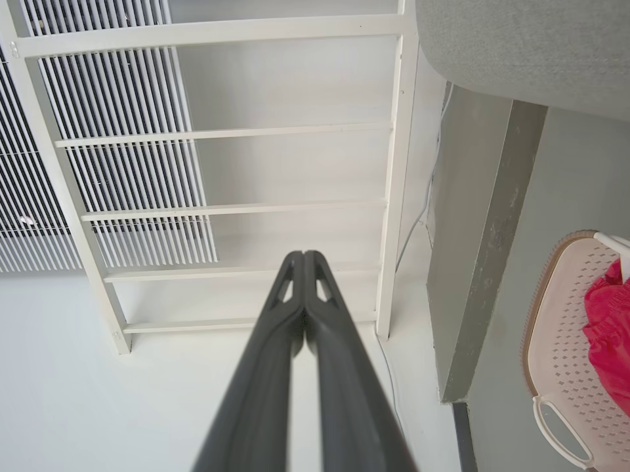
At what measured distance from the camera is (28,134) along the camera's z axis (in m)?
0.828

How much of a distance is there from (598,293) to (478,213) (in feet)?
1.148

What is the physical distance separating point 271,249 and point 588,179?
2.840ft

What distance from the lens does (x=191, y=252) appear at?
0.934m

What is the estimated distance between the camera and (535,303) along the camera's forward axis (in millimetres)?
491

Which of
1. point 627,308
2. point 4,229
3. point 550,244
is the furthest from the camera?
point 4,229

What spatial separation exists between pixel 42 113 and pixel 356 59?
80.6cm

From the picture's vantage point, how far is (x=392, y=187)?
82.4 cm

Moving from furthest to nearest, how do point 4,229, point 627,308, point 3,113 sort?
point 4,229, point 3,113, point 627,308

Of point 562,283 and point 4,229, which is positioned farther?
point 4,229

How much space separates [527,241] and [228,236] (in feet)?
2.821

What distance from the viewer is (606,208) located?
0.519 m

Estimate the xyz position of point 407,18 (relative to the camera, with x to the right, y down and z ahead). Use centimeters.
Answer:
(19.4, -45.4, 66.9)

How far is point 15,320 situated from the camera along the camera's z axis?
3.293ft

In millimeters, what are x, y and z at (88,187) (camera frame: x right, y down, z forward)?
(-605, -131, 814)

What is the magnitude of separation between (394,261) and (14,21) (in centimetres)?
107.6

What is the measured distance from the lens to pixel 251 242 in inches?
44.33

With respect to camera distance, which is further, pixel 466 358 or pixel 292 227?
pixel 292 227

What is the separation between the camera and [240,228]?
1102 mm

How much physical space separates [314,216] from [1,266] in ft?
3.688

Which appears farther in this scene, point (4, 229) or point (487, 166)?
point (4, 229)

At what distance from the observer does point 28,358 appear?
3.168ft

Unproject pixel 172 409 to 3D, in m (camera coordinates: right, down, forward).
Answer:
(-0.430, 0.528, 0.941)
